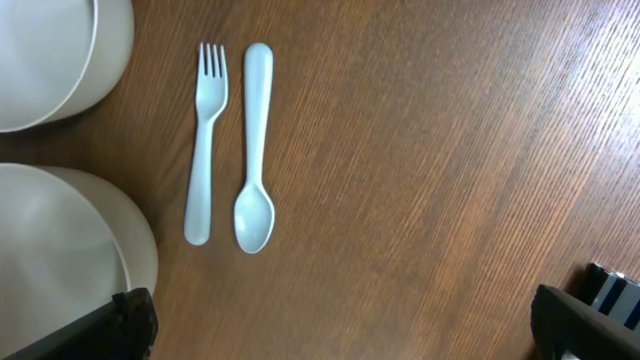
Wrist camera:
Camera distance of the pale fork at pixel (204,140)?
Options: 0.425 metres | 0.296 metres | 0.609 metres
0.296 metres
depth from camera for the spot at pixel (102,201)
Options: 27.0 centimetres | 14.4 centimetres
27.0 centimetres
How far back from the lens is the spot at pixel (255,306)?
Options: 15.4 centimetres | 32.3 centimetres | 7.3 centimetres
32.3 centimetres
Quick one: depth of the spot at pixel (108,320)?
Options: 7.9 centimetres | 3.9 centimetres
7.9 centimetres
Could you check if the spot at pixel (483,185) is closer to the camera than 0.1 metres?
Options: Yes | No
No
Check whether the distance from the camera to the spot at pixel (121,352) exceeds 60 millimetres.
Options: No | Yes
Yes
